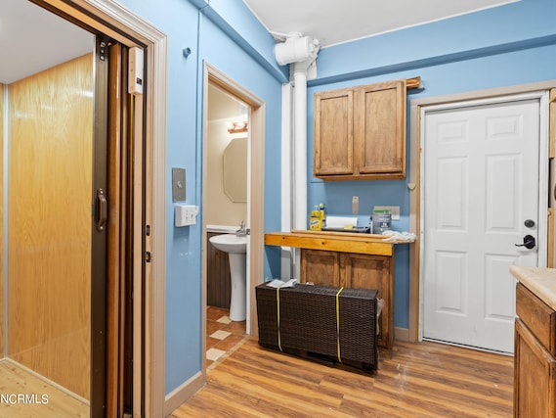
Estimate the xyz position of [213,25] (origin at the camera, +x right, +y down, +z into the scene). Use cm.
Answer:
(-44, -124, 220)

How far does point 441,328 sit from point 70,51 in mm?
3411

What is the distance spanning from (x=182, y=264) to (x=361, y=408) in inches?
54.1

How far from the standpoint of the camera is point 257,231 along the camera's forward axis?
2.90 m

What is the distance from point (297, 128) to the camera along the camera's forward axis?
3.16 m

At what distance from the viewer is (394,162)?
8.87 ft

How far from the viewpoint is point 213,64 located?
2.22m

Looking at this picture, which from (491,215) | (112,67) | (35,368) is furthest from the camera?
(491,215)

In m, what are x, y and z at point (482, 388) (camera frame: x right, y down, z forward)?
(1.35, 1.18, 2.17)

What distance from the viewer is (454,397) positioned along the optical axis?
206 centimetres

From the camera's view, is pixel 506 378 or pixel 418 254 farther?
pixel 418 254

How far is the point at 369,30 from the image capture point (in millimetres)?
2855

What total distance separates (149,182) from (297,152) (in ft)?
5.60

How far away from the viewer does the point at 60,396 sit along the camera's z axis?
6.22 feet

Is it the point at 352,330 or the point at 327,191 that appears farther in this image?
the point at 327,191

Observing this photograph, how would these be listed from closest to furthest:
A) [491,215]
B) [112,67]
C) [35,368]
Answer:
[112,67] → [35,368] → [491,215]

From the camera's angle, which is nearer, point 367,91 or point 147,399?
point 147,399

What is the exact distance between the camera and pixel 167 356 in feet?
6.12

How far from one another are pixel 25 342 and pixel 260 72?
2.64m

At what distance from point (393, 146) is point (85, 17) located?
224 centimetres

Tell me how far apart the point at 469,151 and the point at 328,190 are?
1236 mm

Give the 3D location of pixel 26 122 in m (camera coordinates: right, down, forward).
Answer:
(-1.61, -0.55, 2.06)

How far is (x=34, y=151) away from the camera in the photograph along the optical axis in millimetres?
2010
